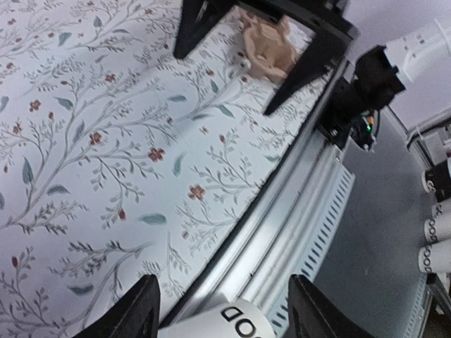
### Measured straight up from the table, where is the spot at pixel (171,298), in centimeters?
0.0 cm

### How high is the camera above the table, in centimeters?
25.4 cm

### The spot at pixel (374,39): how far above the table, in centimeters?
9.5 cm

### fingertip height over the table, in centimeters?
15.6 cm

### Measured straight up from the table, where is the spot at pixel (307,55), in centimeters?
17.9 cm

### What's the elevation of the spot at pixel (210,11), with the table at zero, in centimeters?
13.6 cm

